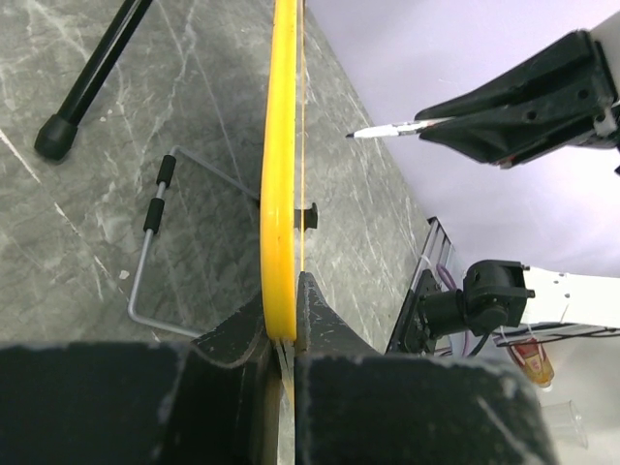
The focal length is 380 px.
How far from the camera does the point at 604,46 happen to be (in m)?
0.267

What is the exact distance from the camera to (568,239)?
2.377ft

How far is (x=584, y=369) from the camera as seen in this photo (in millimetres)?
864

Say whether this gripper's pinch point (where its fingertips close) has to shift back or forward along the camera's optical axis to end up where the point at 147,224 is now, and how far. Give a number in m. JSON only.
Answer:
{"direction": "forward", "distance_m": 0.127}

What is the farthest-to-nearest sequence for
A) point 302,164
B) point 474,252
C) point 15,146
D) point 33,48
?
point 474,252, point 302,164, point 33,48, point 15,146

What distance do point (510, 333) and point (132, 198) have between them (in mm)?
812

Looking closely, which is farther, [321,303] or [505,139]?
[505,139]

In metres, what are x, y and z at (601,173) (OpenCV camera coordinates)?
(0.512, -0.107, 0.656)

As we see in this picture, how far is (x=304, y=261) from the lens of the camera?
41.1 cm

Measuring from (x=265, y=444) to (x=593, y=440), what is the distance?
1.026 metres

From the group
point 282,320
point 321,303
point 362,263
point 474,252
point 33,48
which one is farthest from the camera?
point 474,252

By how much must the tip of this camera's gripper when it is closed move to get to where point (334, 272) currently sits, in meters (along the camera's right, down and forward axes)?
(0.037, 0.027, 0.300)

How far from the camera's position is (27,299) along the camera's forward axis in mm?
208

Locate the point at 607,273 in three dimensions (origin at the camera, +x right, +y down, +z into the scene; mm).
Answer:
(580, 75, 726)

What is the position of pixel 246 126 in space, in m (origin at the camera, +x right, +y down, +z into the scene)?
(-0.068, -0.119, 0.416)

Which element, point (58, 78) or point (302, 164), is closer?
point (58, 78)

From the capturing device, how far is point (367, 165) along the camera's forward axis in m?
0.637

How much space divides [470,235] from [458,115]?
1.780ft

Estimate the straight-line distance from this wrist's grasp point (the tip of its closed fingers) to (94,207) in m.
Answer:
0.179

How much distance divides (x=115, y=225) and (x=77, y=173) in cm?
4.2

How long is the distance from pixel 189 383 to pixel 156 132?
0.320 metres

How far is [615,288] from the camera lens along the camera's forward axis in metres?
0.456

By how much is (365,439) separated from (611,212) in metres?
0.846

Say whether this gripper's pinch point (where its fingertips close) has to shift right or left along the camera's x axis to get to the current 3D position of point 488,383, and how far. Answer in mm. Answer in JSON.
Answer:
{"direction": "right", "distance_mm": 21}

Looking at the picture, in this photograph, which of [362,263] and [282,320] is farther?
[362,263]

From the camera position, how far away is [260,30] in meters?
0.517

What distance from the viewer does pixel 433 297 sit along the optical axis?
1.856ft
